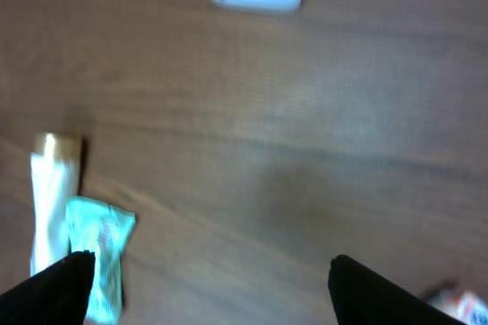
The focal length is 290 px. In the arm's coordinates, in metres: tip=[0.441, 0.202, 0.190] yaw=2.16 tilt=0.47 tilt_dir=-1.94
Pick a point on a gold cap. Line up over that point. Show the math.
Gold cap: pixel (58, 145)
Going straight down, the gripper lands at: (269, 188)
Gap right in the image: about -0.217 m
Gap up in the image: about 0.040 m
Image right, in the arm's axes = (cos(yaw), sin(yaw)) = (cos(2.16), sin(2.16)) = (-0.556, 0.831)
Image up, in the arm's axes = (-sin(yaw), cos(yaw)) = (-0.831, -0.556)
Move = gap right * image right + gap up * image up = -0.217 * (-0.556, 0.831) + 0.040 * (-0.831, -0.556) = (0.087, -0.203) m
New position = tip + move = (0.441, 0.202) + (0.087, -0.203) = (0.528, -0.001) m
Length of the move = sqrt(0.087^2 + (-0.203)^2) = 0.221 m
Already lined up (within 0.02 m)? 0.221 >= 0.02, so no
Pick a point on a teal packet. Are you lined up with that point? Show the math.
Teal packet: pixel (100, 224)
Going straight down, the gripper lands at: (269, 188)
Gap right in the image: about -0.176 m
Gap up in the image: about -0.044 m
Image right, in the arm's axes = (cos(yaw), sin(yaw)) = (cos(2.16), sin(2.16)) = (-0.556, 0.831)
Image up, in the arm's axes = (-sin(yaw), cos(yaw)) = (-0.831, -0.556)
Move = gap right * image right + gap up * image up = -0.176 * (-0.556, 0.831) + (-0.044) * (-0.831, -0.556) = (0.134, -0.122) m
New position = tip + move = (0.441, 0.202) + (0.134, -0.122) = (0.575, 0.080) m
Length of the move = sqrt(0.134^2 + (-0.122)^2) = 0.181 m
Lined up (within 0.02 m)? 0.181 >= 0.02, so no
